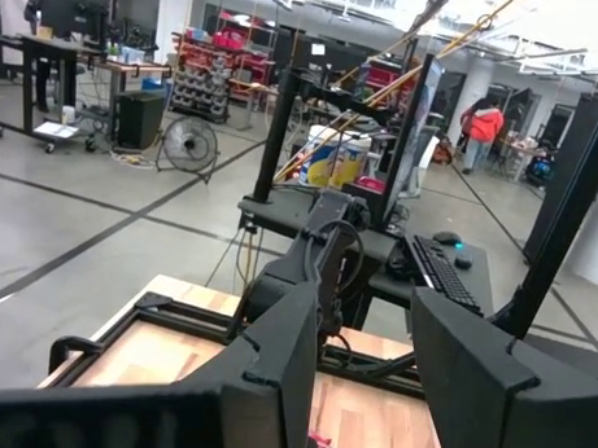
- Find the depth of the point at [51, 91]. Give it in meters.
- 4.28 m
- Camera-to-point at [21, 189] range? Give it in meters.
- 3.14 m
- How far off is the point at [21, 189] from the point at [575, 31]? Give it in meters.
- 5.43 m
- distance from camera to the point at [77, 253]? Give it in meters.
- 2.55 m
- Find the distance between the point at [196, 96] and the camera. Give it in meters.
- 5.32 m
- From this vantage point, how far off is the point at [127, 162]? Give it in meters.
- 4.11 m
